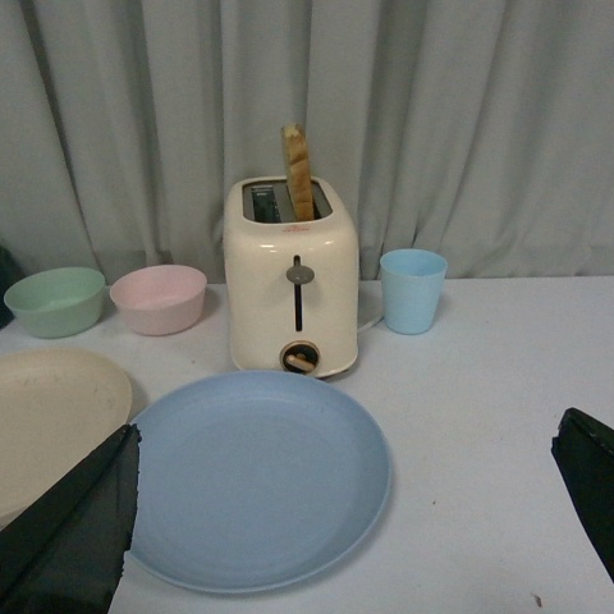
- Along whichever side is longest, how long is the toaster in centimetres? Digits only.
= 18.0
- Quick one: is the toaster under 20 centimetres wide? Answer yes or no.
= yes
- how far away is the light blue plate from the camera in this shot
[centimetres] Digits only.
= 41.0
